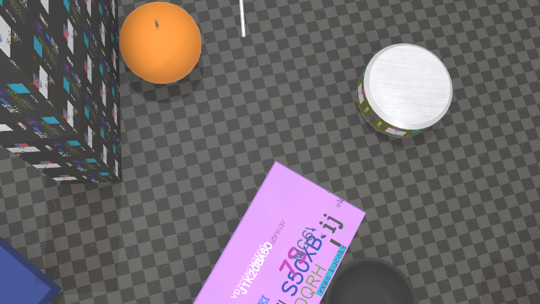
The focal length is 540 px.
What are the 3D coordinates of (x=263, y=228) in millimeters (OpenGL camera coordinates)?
(-3, -42, -294)

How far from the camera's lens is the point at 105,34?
449mm

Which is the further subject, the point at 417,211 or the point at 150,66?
the point at 417,211

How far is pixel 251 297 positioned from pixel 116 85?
0.910ft

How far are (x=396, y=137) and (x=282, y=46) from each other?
142 millimetres

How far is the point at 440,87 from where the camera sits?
50.2 centimetres

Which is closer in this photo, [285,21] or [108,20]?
[108,20]

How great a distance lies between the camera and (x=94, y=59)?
39.7cm

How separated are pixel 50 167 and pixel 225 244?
0.162 m

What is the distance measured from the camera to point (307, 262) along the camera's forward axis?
0.958 ft

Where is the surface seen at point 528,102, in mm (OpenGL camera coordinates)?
(261, 50, -546)

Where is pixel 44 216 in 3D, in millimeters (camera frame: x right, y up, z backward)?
(-197, -57, -474)

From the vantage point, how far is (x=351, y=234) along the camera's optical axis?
0.977 ft

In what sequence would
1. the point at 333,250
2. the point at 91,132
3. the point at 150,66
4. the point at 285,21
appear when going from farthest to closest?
the point at 285,21 → the point at 150,66 → the point at 91,132 → the point at 333,250

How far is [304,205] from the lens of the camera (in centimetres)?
29.9

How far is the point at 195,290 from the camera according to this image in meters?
0.471

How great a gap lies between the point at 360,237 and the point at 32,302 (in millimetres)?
283

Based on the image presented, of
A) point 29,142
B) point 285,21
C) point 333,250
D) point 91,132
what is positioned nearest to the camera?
point 333,250

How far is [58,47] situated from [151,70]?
16.9 cm

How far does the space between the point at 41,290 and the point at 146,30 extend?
22.7cm

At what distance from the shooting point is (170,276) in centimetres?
47.2

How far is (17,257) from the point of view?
442mm
